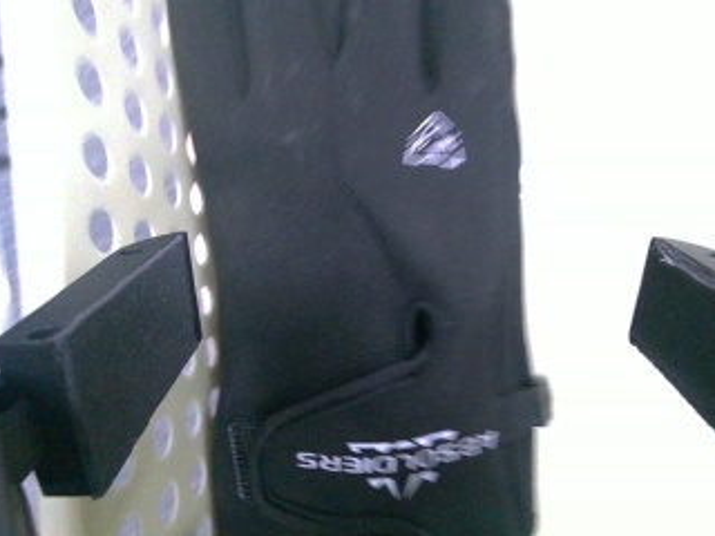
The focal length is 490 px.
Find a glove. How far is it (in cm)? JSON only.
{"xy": [347, 94], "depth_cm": 12.5}
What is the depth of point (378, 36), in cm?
12.7
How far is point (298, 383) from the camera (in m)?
0.12
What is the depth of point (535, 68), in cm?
15.8
